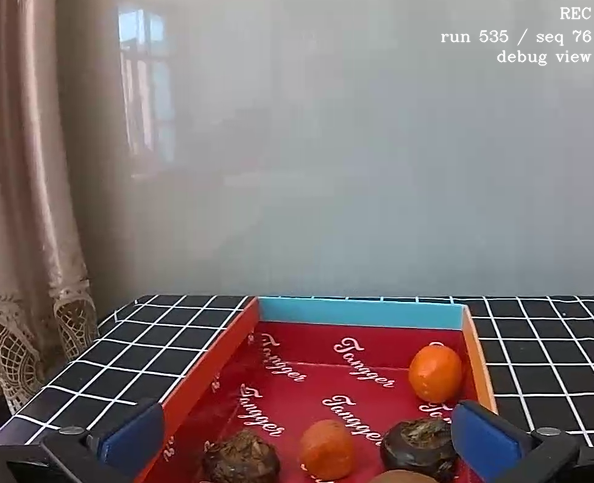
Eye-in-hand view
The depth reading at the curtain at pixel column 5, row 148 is 18.7in.
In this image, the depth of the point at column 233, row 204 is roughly 21.5in.
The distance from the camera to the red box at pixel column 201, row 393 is 10.0in.
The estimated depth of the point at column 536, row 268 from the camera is 19.2in.
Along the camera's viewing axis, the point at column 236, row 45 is 19.7in out.
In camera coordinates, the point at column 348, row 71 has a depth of 19.1in.
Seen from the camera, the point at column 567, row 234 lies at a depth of 18.6in.
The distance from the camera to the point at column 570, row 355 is 13.3in.
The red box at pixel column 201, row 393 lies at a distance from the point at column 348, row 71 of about 15.0in.
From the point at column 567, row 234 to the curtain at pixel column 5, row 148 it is 27.1in.
